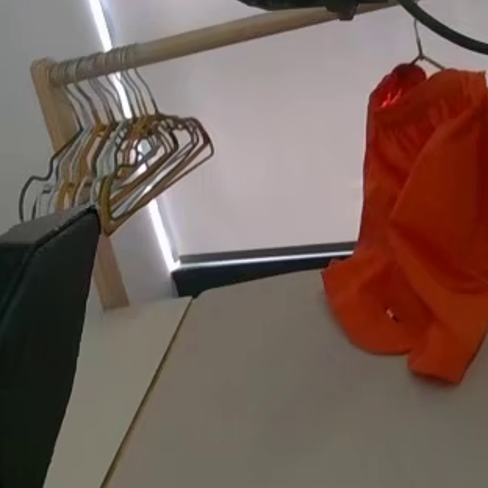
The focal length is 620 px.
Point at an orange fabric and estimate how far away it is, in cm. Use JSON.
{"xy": [412, 294], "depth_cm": 60.1}
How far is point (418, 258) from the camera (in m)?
0.605
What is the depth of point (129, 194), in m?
0.769
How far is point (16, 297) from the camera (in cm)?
7.0
